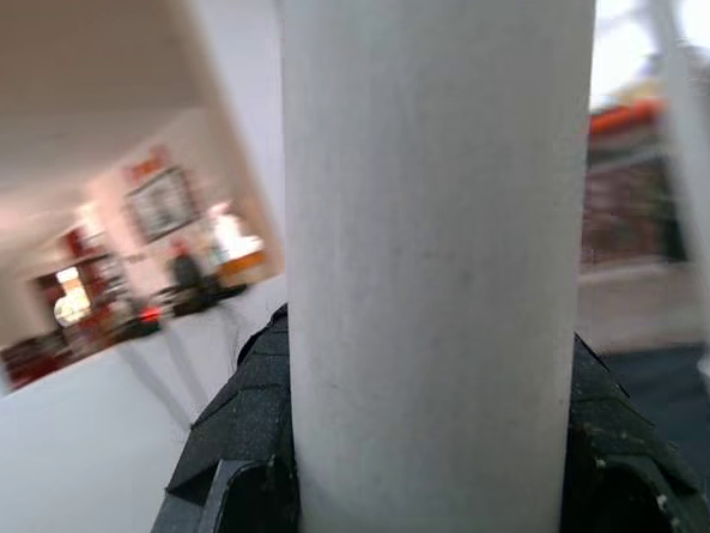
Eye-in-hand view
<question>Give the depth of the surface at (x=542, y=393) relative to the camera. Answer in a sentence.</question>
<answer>Relative to the camera, the surface at (x=542, y=393) sits at a depth of 5.6 centimeters.</answer>
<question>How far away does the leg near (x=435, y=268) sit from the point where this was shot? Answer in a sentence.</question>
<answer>The camera sees the leg near (x=435, y=268) at a depth of 5.4 centimeters.</answer>
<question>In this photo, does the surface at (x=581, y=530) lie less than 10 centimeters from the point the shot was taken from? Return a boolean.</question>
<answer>true</answer>
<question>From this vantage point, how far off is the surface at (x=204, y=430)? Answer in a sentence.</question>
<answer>The image puts the surface at (x=204, y=430) at a depth of 6.5 centimeters.</answer>
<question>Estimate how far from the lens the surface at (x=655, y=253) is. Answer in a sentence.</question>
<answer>Judging by eye, the surface at (x=655, y=253) is 87.0 centimeters from the camera.</answer>
